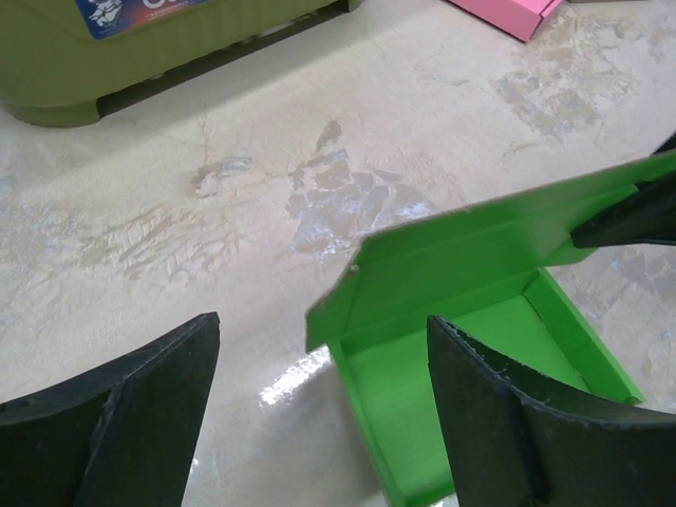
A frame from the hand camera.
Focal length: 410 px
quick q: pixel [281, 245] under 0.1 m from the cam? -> no
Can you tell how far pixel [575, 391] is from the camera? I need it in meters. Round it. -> Looks like 0.08 m.
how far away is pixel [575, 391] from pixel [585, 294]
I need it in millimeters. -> approx 223 mm
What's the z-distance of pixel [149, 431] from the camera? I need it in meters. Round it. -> It's 0.09 m away.
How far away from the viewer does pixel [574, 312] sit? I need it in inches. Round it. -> 9 in or so.
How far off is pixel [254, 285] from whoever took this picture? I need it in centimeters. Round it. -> Pixel [254, 285] sits about 25 cm away.
